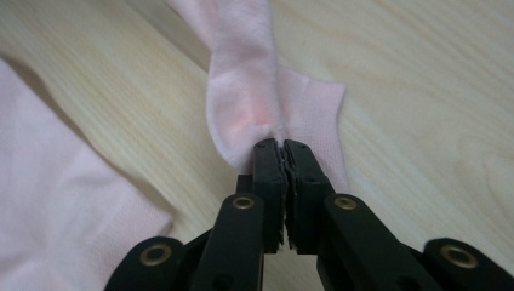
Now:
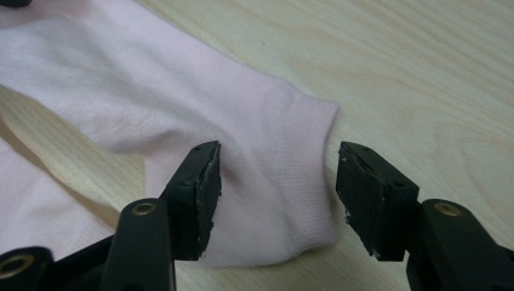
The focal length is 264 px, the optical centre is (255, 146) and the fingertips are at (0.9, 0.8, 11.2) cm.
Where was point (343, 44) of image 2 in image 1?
[379, 52]
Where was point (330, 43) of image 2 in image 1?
[367, 50]
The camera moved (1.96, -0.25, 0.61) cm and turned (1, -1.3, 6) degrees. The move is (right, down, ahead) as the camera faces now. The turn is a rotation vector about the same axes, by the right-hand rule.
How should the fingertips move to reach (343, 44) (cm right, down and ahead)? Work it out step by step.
Match in image 1: (379, 52)
Lens distortion: small
With the camera's turn undone = (379, 52) rotated by (-1, 1.3, -6) degrees = (375, 43)
Shift in x = 375 - 343 = 32 px
Pixels from centre = 375 - 255 = 120 px
Depth = (focal length * move right - pixels from centre * move ahead) / shift = (264 * 1.96 - 120 * 0.61) / 32 = (517.44 - 73.2) / 32 = 444.24 / 32 = 13.9 cm
Right of the camera = (x - centre x) * depth / focal length = (343 - 255) * 13.9 / 264 = 4.6 cm
Down from the camera = (y - centre y) * depth / focal length = (44 - 146) * 13.9 / 264 = -5.4 cm
Offset = (right, down, depth) - fingertips = (4.6, -5.4, 13.9) - (0.9, 0.8, 11.2) = (3.7, -6.2, 2.7) cm
If I closed now, would that point be between the fingertips? no
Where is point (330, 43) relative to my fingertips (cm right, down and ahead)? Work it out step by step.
Match in image 1: (367, 50)
Lens distortion: small
With the camera's turn undone = (367, 50) rotated by (-1, 1.3, -6) degrees = (363, 43)
Shift in x = 363 - 330 = 33 px
Pixels from centre = 363 - 255 = 108 px
Depth = (focal length * move right - pixels from centre * move ahead) / shift = (264 * 1.96 - 108 * 0.61) / 33 = (517.44 - 65.88) / 33 = 451.56 / 33 = 13.7 cm
Right of the camera = (x - centre x) * depth / focal length = (330 - 255) * 13.7 / 264 = 3.9 cm
Down from the camera = (y - centre y) * depth / focal length = (43 - 146) * 13.7 / 264 = -5.3 cm
Offset = (right, down, depth) - fingertips = (3.9, -5.3, 13.7) - (0.9, 0.8, 11.2) = (3.0, -6.1, 2.5) cm
If I closed now, would that point be between the fingertips? no
